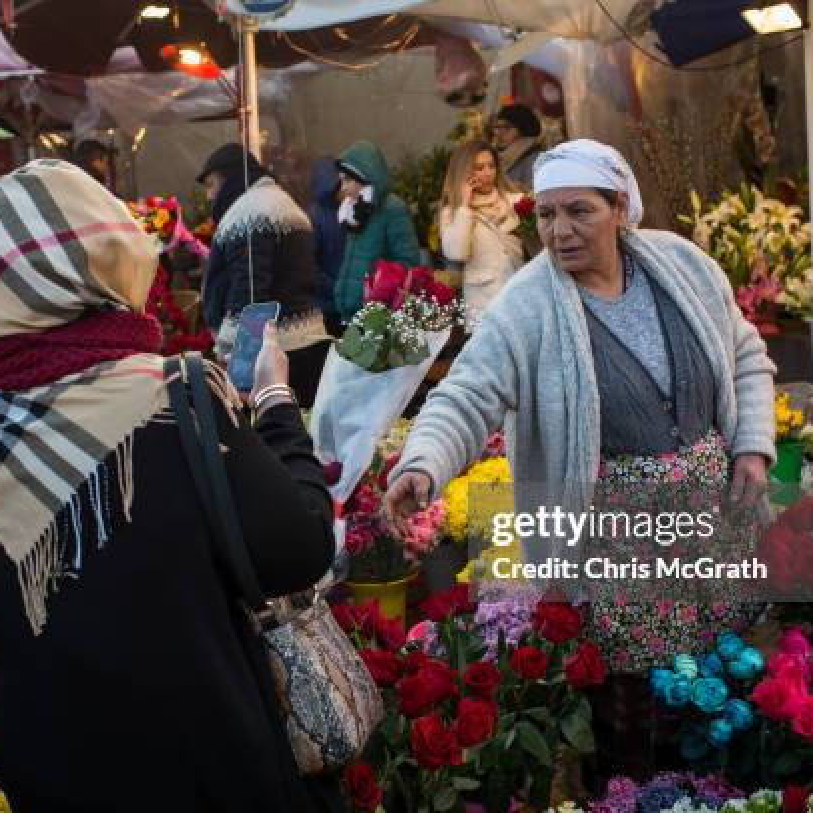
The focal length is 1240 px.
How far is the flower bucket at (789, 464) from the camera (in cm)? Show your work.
Endpoints: (788, 439), (788, 483)
Real span ≈ 16.4 cm
Apparent span = 483 - 439 = 44 px
Depth = focal length × real span / apparent span = 1240 × 16.4 / 44 = 462.2 cm
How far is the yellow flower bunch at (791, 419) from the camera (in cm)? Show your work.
Endpoints: (780, 390), (781, 441)
Real span ≈ 19.0 cm
Apparent span = √((781 - 780)² + (441 - 390)²) = 51 px
Depth = focal length × real span / apparent span = 1240 × 19.0 / 51 = 462.0 cm
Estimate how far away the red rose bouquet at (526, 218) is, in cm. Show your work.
Endpoints: (523, 195), (526, 236)
Real span ≈ 20.4 cm
Apparent span = √((526 - 523)² + (236 - 195)²) = 41 px
Depth = focal length × real span / apparent span = 1240 × 20.4 / 41 = 617.0 cm
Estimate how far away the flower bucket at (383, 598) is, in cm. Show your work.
Endpoints: (346, 586), (413, 586)
Real span ≈ 22.8 cm
Apparent span = 413 - 346 = 67 px
Depth = focal length × real span / apparent span = 1240 × 22.8 / 67 = 422.0 cm
